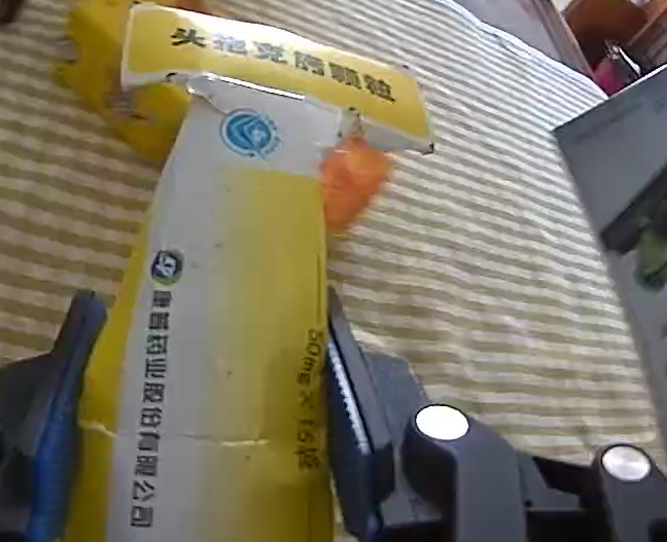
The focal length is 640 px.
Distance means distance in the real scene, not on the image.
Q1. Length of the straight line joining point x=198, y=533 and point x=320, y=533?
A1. Roughly 0.7 inches.

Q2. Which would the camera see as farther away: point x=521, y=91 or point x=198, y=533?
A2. Point x=521, y=91 is the more distant one.

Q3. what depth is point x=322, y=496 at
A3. About 3.8 inches.

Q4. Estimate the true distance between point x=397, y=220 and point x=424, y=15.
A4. It comes to 7.6 inches.

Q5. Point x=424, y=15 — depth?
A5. Close to 16.2 inches.

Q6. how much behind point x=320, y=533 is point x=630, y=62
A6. It's 87.0 inches deeper.

